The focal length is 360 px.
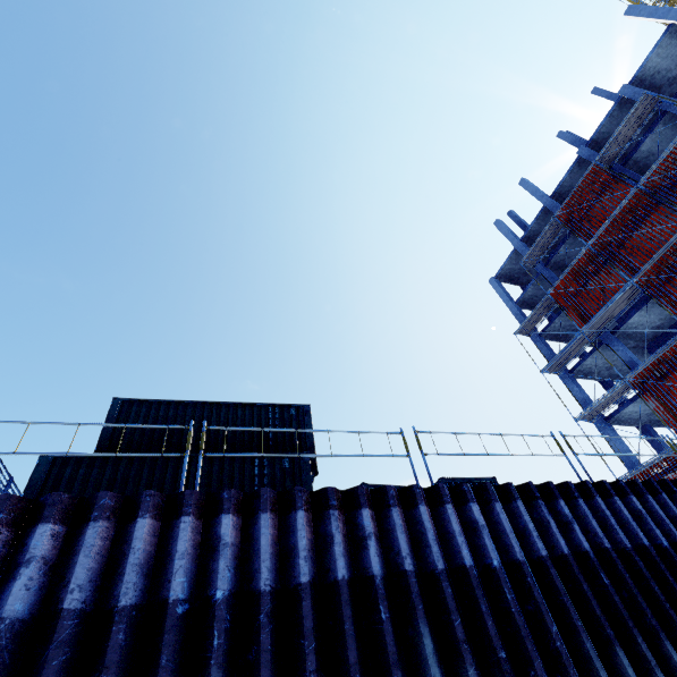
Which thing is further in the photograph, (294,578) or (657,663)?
(657,663)

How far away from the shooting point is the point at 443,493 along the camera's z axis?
6086 millimetres

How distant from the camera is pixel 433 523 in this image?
19.1 feet

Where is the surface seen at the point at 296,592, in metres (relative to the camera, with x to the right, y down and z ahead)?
(-0.52, 3.16, 4.52)

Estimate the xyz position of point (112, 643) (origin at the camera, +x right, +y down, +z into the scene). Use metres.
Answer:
(-2.28, 3.08, 3.73)

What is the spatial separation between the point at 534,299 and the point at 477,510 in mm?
30076

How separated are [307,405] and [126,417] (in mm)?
5541

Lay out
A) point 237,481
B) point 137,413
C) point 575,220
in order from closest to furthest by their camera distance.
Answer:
point 237,481
point 137,413
point 575,220

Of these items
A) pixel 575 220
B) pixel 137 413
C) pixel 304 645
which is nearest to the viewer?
pixel 304 645

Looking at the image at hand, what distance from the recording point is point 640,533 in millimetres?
6707

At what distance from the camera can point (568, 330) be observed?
94.2 feet

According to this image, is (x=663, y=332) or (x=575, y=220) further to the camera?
(x=575, y=220)

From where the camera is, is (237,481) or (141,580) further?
(237,481)

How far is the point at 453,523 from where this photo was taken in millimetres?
5749

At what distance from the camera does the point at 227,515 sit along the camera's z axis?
4883mm

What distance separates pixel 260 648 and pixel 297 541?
1156mm

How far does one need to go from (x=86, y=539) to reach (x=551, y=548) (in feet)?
22.6

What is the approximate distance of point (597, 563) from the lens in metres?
5.99

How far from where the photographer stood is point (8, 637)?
3.57m

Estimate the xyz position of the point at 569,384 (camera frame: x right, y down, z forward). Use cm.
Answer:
(1651, 333, 2548)

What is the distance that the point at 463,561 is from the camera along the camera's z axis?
5373 millimetres

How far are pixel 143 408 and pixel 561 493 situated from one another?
11.1 m

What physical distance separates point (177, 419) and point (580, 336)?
23877 mm
